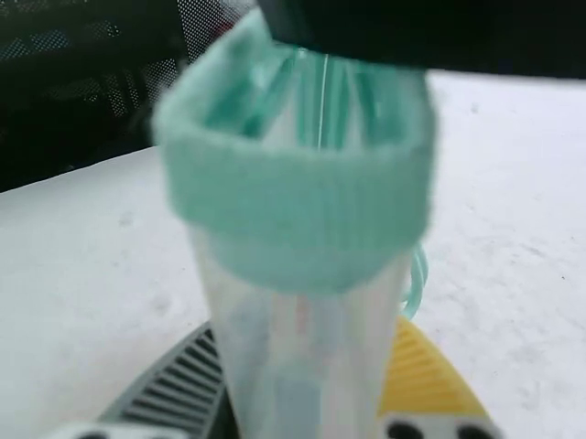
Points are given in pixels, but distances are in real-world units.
[INFO] the point at (44, 18)–the point at (14, 284) distance: 292 millimeters
[INFO] nearer of the point at (44, 18) and the point at (14, 284): the point at (14, 284)
[INFO] the point at (89, 402) camera depth: 243 millimeters
[INFO] Distance (the point at (89, 402), the point at (81, 29)): 409 millimeters
[INFO] nearer to lens (the point at (81, 29) / the point at (439, 271)): the point at (439, 271)
[INFO] est. distance the point at (439, 271) to the point at (5, 110): 529 millimeters
[INFO] deeper of the point at (5, 110) and the point at (11, 320): the point at (5, 110)
